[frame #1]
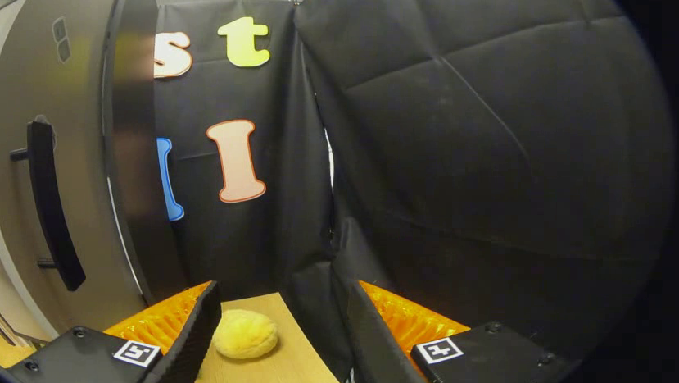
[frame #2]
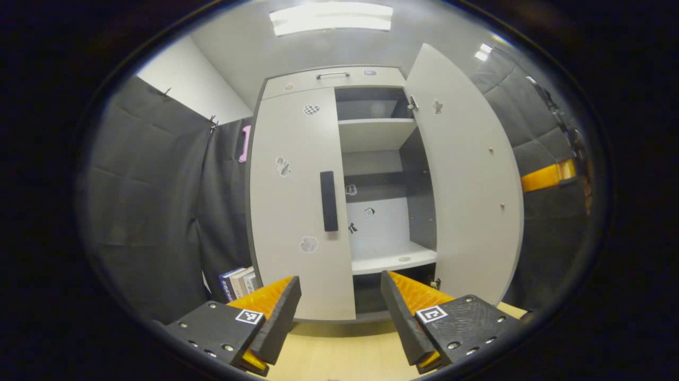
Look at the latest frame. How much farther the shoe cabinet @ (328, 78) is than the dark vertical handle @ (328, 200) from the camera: 0.108 m.
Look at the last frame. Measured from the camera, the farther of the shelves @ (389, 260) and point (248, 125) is point (248, 125).
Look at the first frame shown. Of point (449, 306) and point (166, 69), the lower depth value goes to point (449, 306).
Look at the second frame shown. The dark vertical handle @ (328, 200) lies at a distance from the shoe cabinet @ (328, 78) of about 0.501 m.
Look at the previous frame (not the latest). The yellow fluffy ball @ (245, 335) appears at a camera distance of 0.498 m.
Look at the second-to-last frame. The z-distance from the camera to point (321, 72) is 0.814 m.
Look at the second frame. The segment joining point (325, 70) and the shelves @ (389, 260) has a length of 0.801 m.
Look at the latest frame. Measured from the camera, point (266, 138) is 0.454 m away.
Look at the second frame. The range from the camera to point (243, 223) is 0.922 m.
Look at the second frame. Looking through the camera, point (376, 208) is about 0.724 m away.
